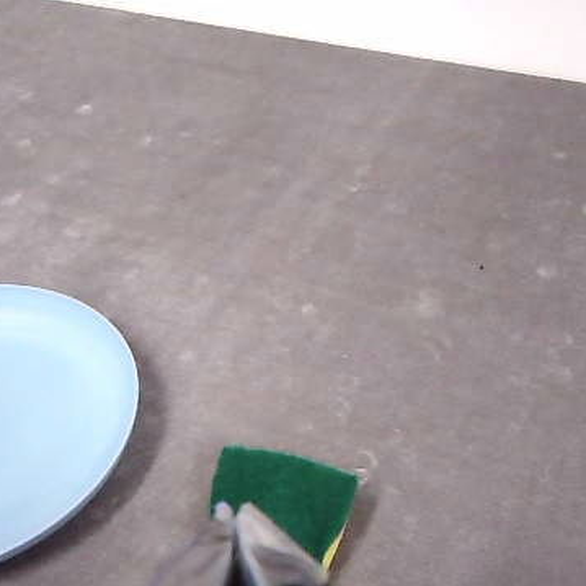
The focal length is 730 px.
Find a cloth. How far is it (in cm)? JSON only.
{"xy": [286, 495], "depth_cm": 33.5}
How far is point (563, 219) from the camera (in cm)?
52.7
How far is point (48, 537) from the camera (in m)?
0.37
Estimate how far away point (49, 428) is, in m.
0.40
